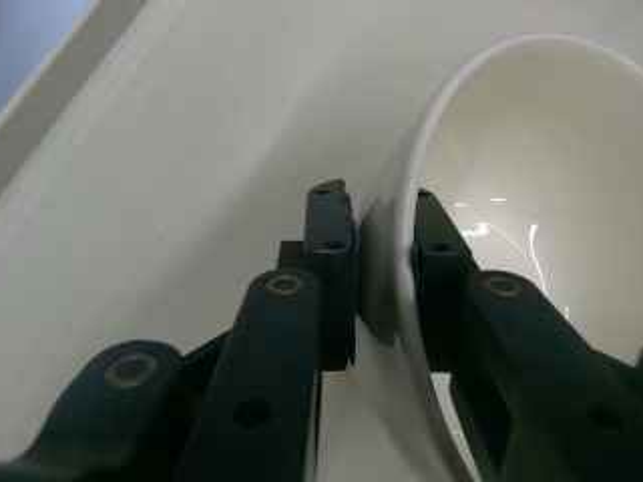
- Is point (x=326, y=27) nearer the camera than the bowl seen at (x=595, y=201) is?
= No.
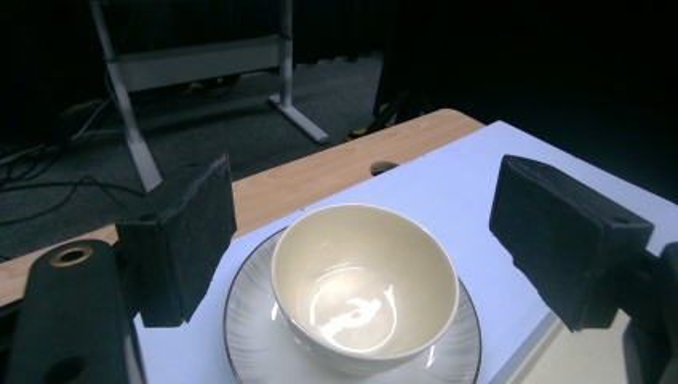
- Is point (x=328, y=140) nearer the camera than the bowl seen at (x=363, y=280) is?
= No.
